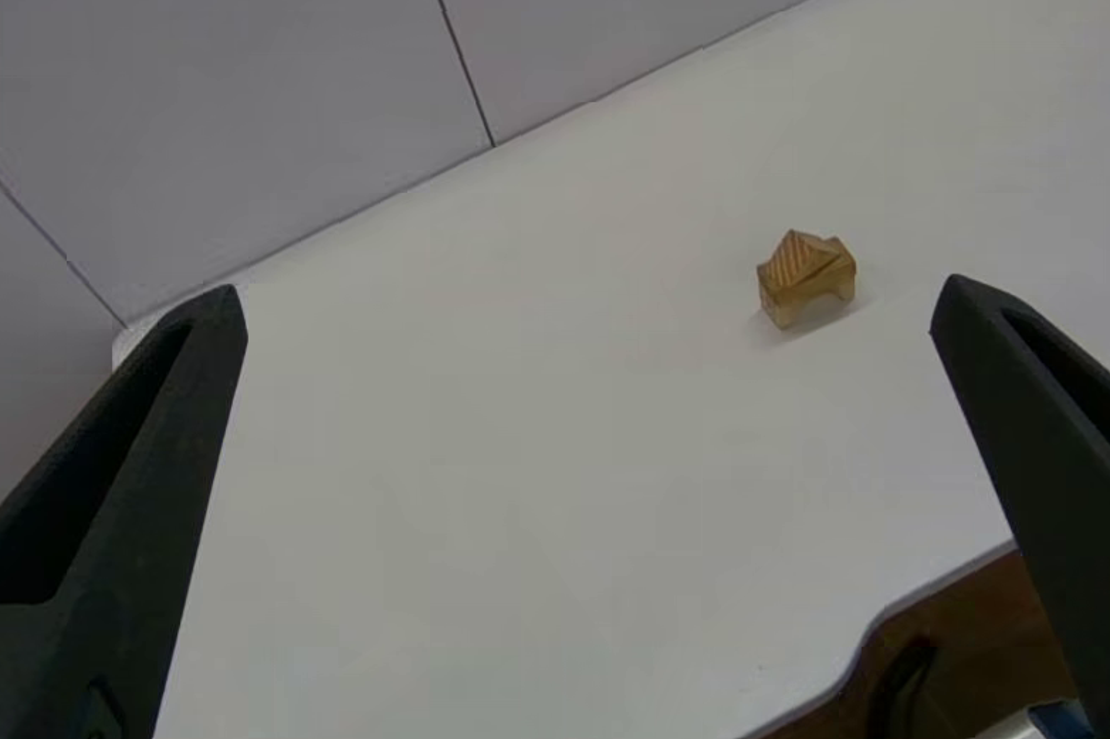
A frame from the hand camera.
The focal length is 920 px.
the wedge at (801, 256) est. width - 67 millimeters.
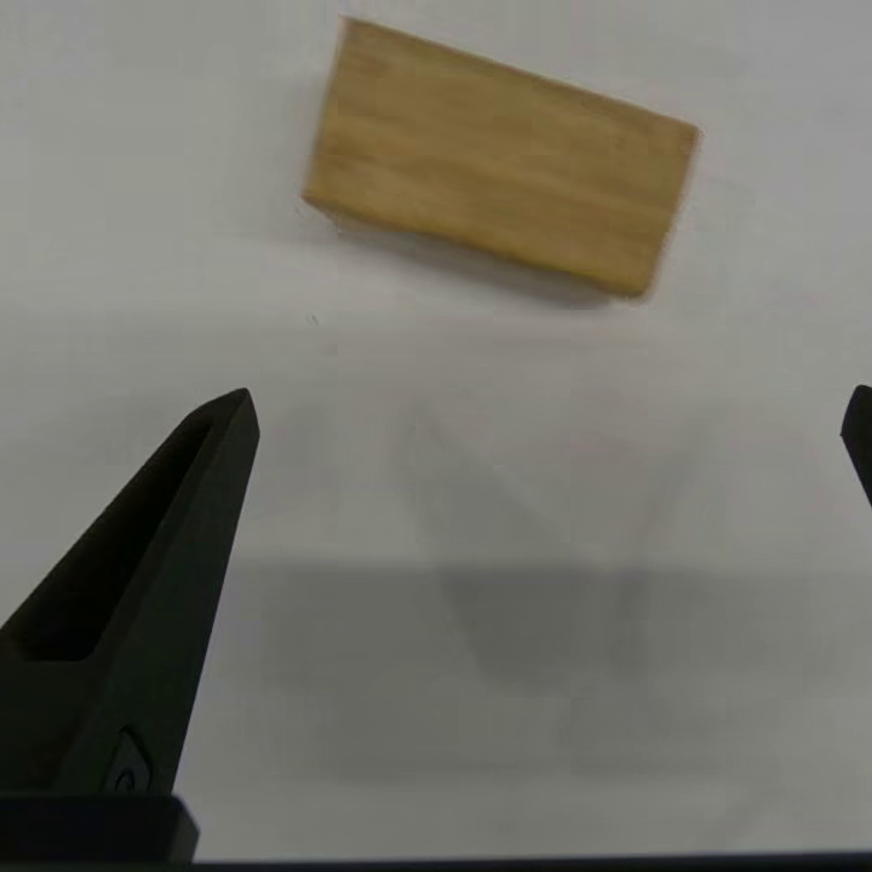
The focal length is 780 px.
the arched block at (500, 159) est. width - 29 millimeters.
